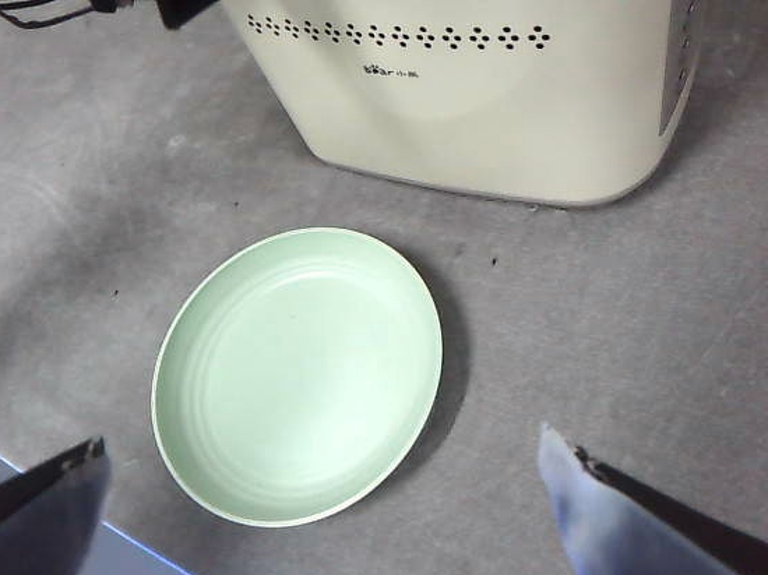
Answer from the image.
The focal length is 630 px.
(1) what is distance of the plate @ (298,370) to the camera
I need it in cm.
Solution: It's 41.1 cm away.
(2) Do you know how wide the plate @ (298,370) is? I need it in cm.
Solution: Around 19.6 cm, I'd say.
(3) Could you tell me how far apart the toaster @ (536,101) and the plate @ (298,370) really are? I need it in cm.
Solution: 21.1 cm
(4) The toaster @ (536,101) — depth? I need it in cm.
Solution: Close to 30.7 cm.
